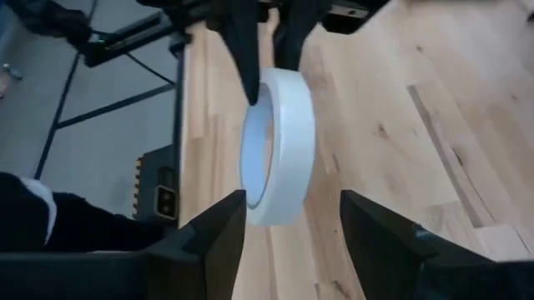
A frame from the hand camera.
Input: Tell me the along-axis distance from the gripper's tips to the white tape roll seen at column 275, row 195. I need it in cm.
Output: ~3.0 cm
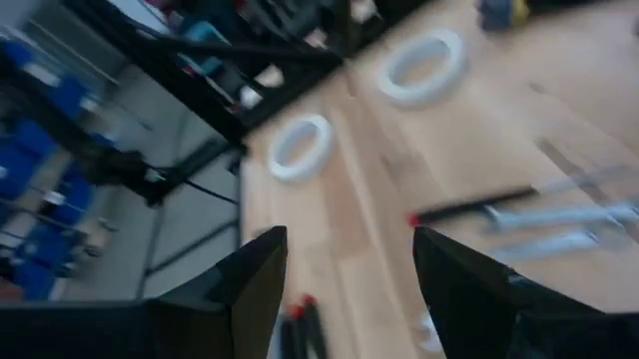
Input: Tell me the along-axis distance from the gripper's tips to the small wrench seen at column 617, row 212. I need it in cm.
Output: ~11.0 cm
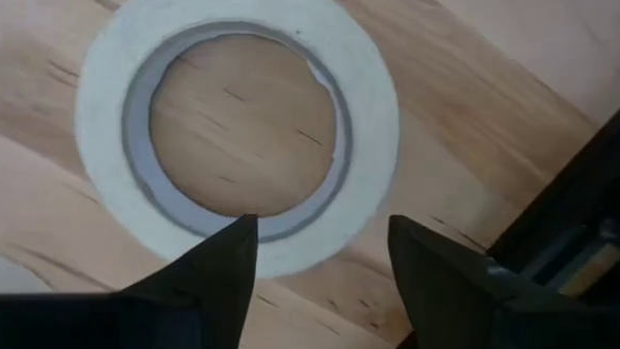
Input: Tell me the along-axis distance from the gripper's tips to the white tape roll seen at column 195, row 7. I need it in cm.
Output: ~2.8 cm
